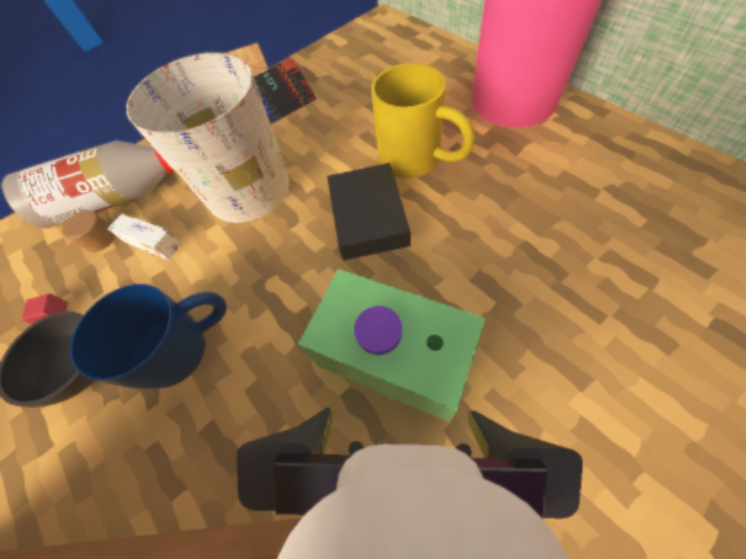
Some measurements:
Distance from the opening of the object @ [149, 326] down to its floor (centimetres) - 5.1 cm
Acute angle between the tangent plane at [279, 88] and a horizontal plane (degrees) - 40°
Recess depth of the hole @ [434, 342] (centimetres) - 1.6 cm
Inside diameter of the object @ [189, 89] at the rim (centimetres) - 9.9 cm
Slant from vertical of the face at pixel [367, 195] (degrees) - 90°
